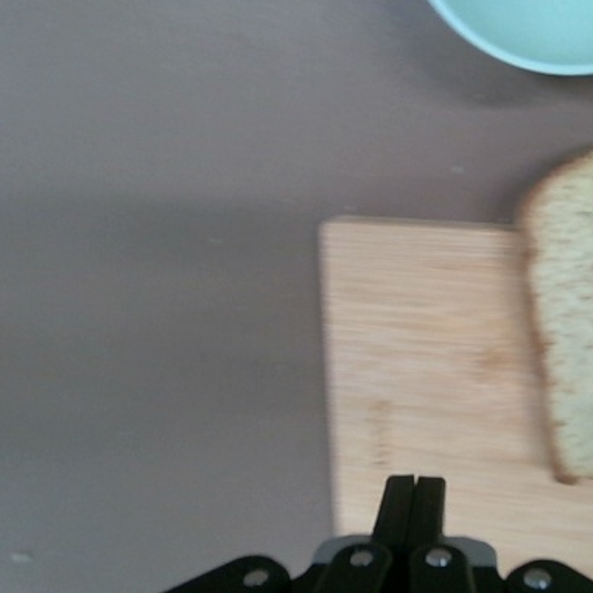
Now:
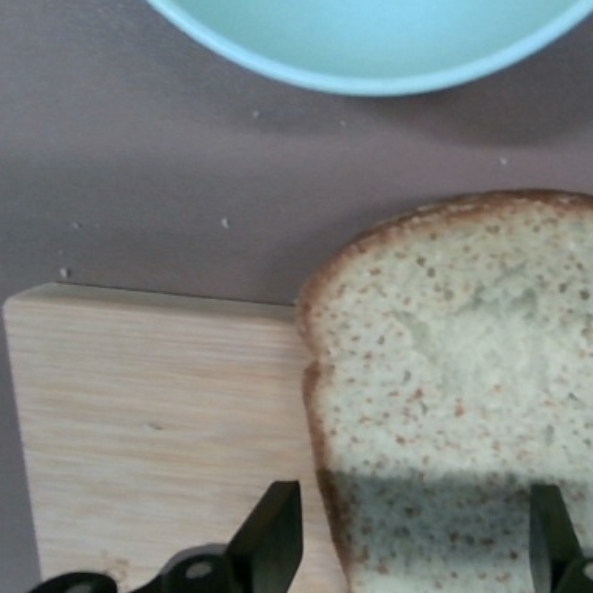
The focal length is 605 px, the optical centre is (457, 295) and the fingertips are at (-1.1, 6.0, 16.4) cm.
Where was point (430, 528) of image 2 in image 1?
out of view
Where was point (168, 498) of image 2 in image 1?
[419, 356]
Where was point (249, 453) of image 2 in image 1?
[474, 322]
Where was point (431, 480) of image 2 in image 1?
out of view
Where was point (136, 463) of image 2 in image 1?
[400, 331]
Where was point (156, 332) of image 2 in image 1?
[417, 240]
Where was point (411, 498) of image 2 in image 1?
[589, 338]
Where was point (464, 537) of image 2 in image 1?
out of view
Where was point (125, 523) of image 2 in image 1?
[389, 374]
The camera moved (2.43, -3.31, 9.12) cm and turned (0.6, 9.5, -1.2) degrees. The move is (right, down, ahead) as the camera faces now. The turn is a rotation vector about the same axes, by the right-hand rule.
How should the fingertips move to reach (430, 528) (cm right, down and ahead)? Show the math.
In image 1: out of view, so can't triangulate
Depth ≈ 15.7 cm
Right of the camera = (x − centre x) × depth ÷ focal length = (430 − 457) × 15.7 ÷ 605 = -0.7 cm
Down from the camera = (y − centre y) × depth ÷ focal length = (528 − 295) × 15.7 ÷ 605 = 6.0 cm
From the fingertips = (right, down, depth) − fingertips = (-0.7, 6.0, 15.7) − (-1.1, 6.0, 16.4) = (0.4, 0.0, -0.7) cm
Between the fingers? yes
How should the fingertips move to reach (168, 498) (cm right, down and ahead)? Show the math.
In image 1: (419, 356)
Lens distortion: small
With the camera's turn undone = (419, 356) rotated by (-0.6, -9.5, 1.2) degrees = (315, 362)
Shift in x = 315 − 168 = 147 px
Pixels from centre = 315 − 457 = -142 px
Depth = (focal length × move right − pixels from centre × move ahead) ÷ shift = (605 × 2.43 − (-142) × 9.12) ÷ 147 = (1470.15 − (-1295.04)) ÷ 147 = 2765.19 ÷ 147 = 18.8 cm
Right of the camera ≈ -9.1 cm
Down from the camera ≈ 6.4 cm
From the fingertips = (right, down, depth) − fingertips = (-9.1, 6.4, 18.8) − (-1.1, 6.0, 16.4) = (-8.0, 0.4, 2.4) cm
Between the fingers? no
